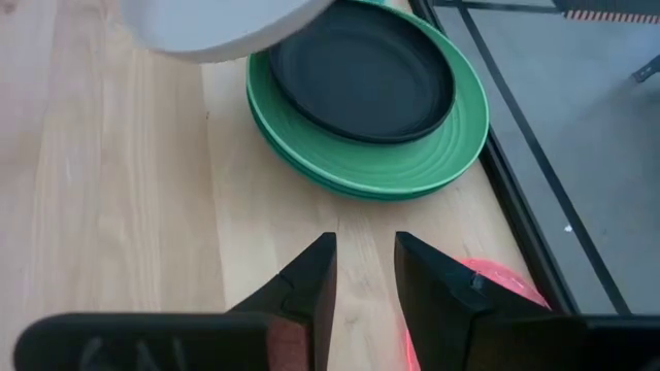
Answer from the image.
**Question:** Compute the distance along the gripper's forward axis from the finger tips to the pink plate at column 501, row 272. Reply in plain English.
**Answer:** The approach depth from the fingertips to the pink plate at column 501, row 272 is about 7.3in.

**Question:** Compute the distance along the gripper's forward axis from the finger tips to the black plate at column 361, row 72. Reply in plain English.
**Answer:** The approach depth from the fingertips to the black plate at column 361, row 72 is about 11.1in.

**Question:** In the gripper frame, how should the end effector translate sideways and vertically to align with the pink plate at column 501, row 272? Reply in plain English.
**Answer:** Aligning the claw with the pink plate at column 501, row 272 in the gripper frame takes 6.3in to the right and 5.5in down.

